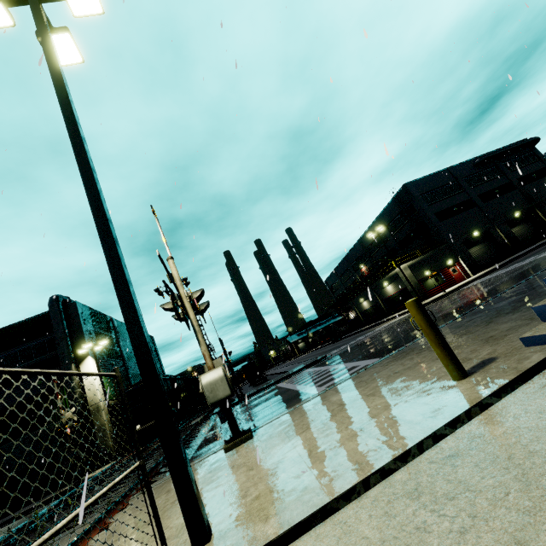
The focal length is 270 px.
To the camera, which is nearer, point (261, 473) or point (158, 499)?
point (261, 473)

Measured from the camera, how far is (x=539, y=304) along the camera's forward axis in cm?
384

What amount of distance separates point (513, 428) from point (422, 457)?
0.80 m

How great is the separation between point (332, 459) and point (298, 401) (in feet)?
23.0

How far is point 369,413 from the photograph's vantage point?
13.5 ft

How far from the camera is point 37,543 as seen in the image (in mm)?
1548

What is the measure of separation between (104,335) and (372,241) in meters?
43.5

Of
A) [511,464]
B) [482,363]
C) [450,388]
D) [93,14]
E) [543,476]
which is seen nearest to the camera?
[543,476]

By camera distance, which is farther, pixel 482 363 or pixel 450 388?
pixel 482 363

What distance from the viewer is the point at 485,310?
25.5ft

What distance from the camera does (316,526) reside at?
2.34 m

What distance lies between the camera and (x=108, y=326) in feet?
108

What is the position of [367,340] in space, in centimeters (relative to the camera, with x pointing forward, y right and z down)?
(2069, 714, 514)

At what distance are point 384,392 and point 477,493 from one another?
10.0 ft

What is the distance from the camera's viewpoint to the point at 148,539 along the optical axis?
354 centimetres

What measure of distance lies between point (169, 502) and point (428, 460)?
14.6 ft

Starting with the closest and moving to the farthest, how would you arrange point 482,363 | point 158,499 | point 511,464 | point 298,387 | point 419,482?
point 511,464
point 419,482
point 482,363
point 158,499
point 298,387

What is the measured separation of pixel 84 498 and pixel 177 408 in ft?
98.5

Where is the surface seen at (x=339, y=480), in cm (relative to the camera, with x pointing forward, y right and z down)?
(268, 65, 204)

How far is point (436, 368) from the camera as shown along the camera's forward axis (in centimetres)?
469

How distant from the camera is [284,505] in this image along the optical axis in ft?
8.95

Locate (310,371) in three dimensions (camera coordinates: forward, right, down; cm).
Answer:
(1895, 258, 684)

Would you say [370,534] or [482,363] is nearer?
[370,534]
